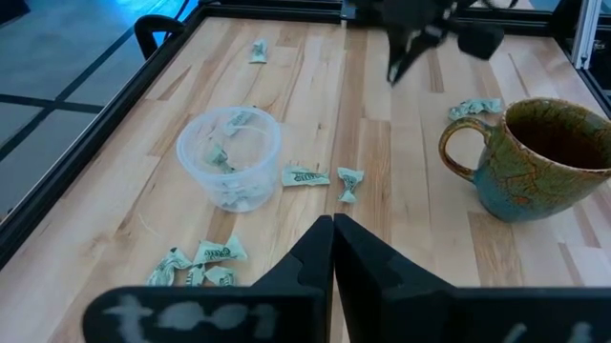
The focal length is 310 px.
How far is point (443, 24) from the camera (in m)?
0.34
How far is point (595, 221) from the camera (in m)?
0.34
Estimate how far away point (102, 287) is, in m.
0.30
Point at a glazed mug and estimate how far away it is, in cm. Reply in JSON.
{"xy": [544, 167], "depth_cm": 26.1}
